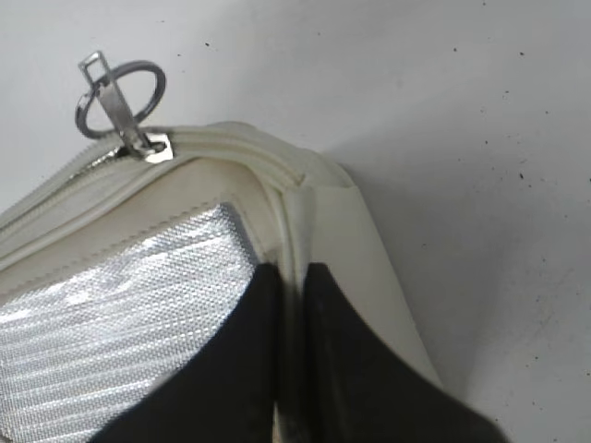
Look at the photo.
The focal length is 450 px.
If I'm looking through this camera, how far away is the spot at pixel [507, 134]?
Answer:
23.1 cm
From where this photo was taken, how far away is the spot at pixel [91, 45]?
Answer:
29.0 cm
If you measured straight from the spot at pixel [507, 134] to the spot at pixel [524, 320] with a ruler, what would you get?
Answer:
9.5 cm
What distance separates the spot at pixel [234, 39] from the spot at pixel [85, 102]?
Answer:
10.2 cm
Next: the spot at pixel [85, 102] or the spot at pixel [230, 405], which is closer to the camera?
Answer:
The spot at pixel [230, 405]
The spot at pixel [117, 342] to the spot at pixel [230, 405], how far?
Answer:
11.9 cm
Work out how far the spot at pixel [117, 342] is from the camera's viewpoint.
Answer:
16.5 cm
